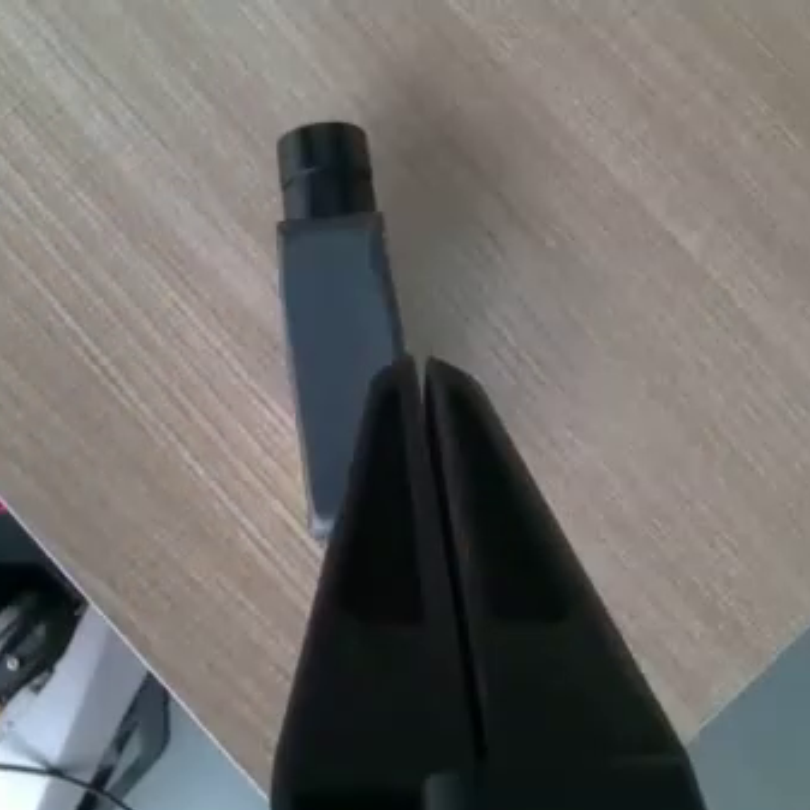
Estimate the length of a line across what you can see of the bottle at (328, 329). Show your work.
Actual span ~ 3.3 cm
Edges: (287, 335), (399, 321)
Apparent span = sqrt((399 - 287)**2 + (335 - 321)**2) = 113 px
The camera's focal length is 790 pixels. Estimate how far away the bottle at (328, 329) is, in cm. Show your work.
Distance = focal length * actual span / apparent span = 790 * 3.3 / 113 = 23.1 cm
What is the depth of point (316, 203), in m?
0.250
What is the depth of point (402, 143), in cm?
29.7
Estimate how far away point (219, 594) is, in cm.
29.2
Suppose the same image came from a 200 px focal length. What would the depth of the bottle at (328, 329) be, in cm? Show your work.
Distance = focal length * actual span / apparent span = 200 * 3.3 / 113 = 5.8 cm
